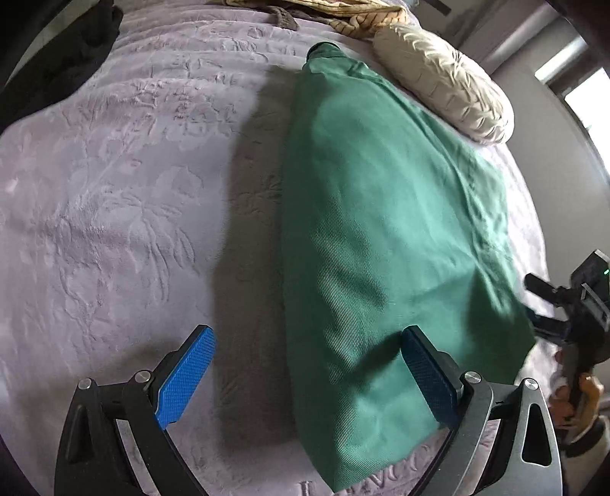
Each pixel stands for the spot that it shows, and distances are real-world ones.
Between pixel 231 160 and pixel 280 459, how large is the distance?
280 mm

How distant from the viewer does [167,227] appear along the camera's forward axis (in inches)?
6.80

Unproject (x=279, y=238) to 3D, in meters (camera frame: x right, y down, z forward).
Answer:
(-0.023, -0.017, 0.202)

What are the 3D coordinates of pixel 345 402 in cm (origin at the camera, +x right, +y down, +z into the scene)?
(2.3, 8.3, 11.6)

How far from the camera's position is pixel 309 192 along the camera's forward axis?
6.17 inches

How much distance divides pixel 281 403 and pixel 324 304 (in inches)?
4.15

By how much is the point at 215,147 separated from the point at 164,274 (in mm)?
127

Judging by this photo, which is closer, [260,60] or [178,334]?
[178,334]

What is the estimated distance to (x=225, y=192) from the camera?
0.194 metres

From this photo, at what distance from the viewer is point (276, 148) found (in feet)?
0.737

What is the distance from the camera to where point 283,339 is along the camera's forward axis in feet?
0.601

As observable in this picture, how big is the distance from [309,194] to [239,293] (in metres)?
0.093

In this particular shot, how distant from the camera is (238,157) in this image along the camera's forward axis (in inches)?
8.15

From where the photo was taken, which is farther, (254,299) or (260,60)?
(260,60)

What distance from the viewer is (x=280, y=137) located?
0.230m

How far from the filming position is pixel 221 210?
18.9cm

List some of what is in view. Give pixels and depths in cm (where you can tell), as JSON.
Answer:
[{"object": "black garment", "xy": [64, 50]}, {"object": "large green garment", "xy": [381, 236]}, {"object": "lilac bedspread", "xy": [114, 213], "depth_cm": 15.9}, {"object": "cream quilted pillow", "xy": [446, 80], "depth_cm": 27.3}]
